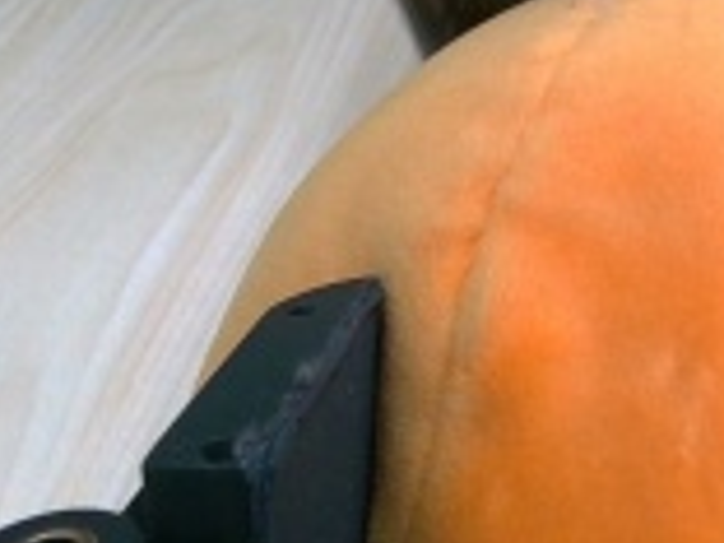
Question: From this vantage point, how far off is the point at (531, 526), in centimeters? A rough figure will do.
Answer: Maybe 8 cm.

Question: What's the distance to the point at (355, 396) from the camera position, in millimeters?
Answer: I'd estimate 84 mm.

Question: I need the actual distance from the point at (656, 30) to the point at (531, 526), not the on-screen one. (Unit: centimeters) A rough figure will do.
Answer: I get 5 cm.

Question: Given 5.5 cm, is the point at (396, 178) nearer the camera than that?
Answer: no

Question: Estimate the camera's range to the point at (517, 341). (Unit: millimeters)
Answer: 83 mm.

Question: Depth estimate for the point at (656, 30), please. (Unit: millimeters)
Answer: 98 mm.

